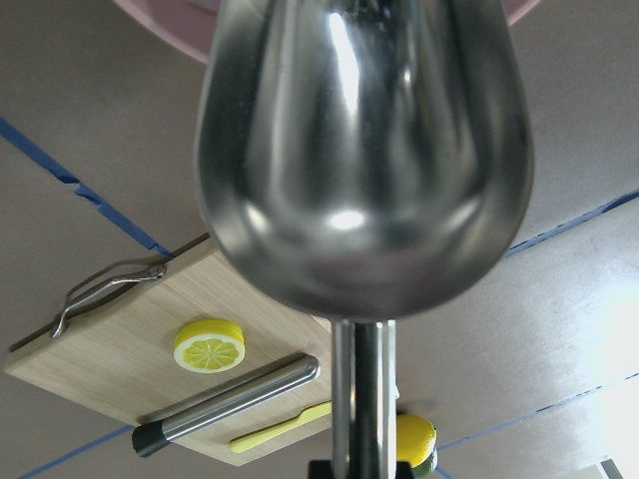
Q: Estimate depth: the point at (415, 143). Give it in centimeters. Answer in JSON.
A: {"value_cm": 8.4}
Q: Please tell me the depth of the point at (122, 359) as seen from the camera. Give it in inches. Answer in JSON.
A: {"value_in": 15.9}
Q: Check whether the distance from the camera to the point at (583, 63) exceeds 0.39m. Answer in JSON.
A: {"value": false}
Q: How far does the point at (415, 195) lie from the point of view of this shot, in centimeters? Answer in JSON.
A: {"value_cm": 8.5}
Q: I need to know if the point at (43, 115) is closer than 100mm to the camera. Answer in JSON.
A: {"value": false}
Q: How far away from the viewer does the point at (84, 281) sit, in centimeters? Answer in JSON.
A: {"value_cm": 35.6}
